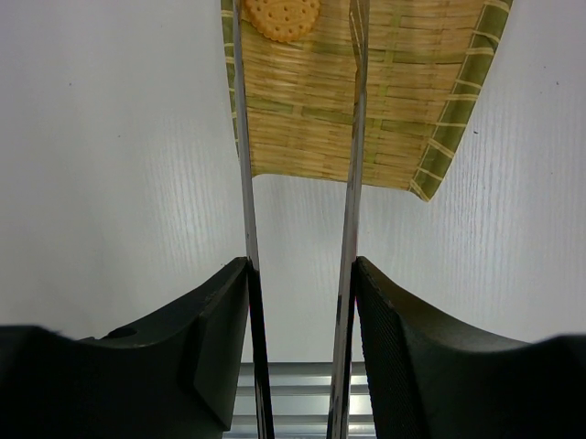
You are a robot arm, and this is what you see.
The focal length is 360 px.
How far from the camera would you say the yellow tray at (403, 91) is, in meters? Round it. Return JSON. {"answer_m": 0.23}
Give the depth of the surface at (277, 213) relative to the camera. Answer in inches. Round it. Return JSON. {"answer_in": 11}
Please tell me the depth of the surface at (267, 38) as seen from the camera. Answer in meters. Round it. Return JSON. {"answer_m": 0.23}
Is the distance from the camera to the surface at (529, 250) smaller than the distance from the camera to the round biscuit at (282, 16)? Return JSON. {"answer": false}
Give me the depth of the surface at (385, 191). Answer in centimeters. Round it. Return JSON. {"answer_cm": 26}
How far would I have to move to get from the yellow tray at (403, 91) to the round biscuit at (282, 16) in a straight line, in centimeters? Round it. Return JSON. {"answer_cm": 9}
